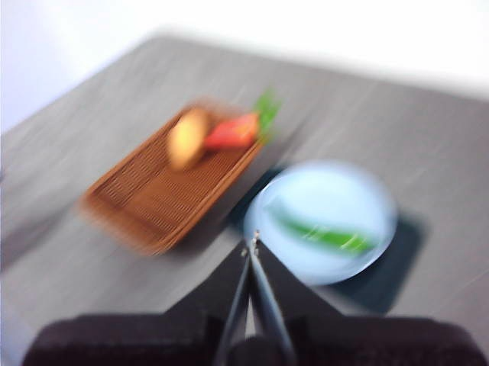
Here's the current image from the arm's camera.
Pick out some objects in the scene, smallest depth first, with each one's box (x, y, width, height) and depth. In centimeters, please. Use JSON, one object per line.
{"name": "green toy vegetable", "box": [268, 201, 106, 54], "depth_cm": 47.3}
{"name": "light blue plate", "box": [244, 161, 153, 124], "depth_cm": 54.3}
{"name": "brown wicker basket", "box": [80, 101, 182, 154], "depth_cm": 57.4}
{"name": "red toy carrot", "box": [204, 92, 76, 57], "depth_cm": 58.0}
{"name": "orange toy food", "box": [205, 113, 54, 36], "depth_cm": 58.0}

